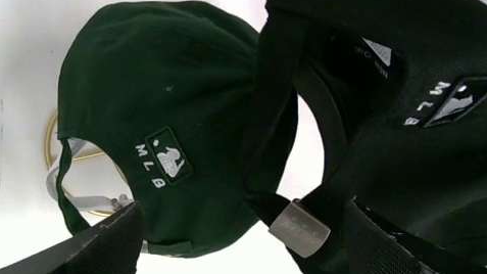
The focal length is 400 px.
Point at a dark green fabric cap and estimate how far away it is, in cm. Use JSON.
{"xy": [157, 75], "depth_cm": 23.0}
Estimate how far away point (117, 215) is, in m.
0.127
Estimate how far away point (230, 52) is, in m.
0.244
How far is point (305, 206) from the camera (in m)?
0.191
